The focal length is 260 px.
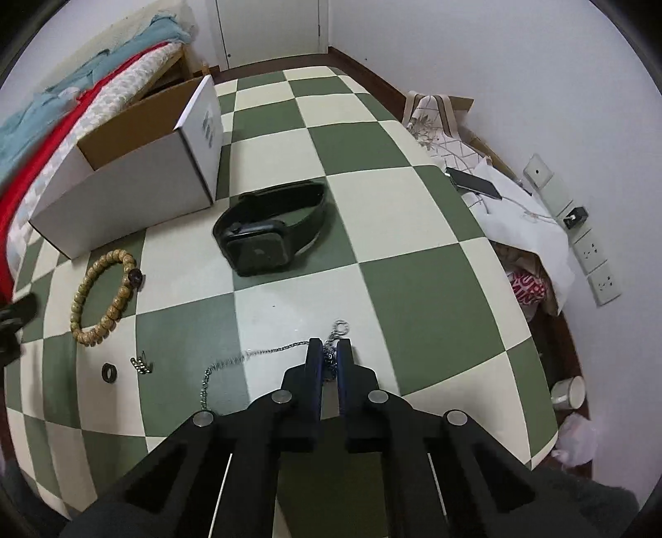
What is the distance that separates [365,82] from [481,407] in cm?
171.5

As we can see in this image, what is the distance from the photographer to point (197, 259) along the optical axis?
6.05 inches

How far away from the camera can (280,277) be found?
14.8cm

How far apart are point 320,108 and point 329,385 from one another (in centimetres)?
27.3

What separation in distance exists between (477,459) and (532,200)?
0.701 m

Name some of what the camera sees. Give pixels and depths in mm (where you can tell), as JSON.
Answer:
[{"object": "black ring", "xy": [109, 372]}, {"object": "black smartwatch", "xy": [269, 227], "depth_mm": 124}, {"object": "phone", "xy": [475, 182], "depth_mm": 529}, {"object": "wooden bead bracelet", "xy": [99, 295]}, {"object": "checkered table", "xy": [413, 257], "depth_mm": 156}, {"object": "mug", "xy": [569, 390]}]

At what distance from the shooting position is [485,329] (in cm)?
13.5

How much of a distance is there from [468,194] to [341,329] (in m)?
0.550

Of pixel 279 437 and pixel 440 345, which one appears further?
pixel 440 345

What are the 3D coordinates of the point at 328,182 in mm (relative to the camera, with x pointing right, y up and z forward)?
(-1, 75, 183)

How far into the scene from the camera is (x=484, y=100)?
559 mm

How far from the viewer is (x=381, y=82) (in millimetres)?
1110

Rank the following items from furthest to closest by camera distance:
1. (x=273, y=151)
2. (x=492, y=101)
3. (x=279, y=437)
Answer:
1. (x=492, y=101)
2. (x=273, y=151)
3. (x=279, y=437)

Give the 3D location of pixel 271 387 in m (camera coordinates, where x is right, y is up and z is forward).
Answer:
(-0.030, -0.055, 0.122)

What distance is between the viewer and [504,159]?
0.596m

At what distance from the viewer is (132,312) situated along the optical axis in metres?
0.136

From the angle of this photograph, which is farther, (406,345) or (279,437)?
(406,345)

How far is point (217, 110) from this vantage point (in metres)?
0.187
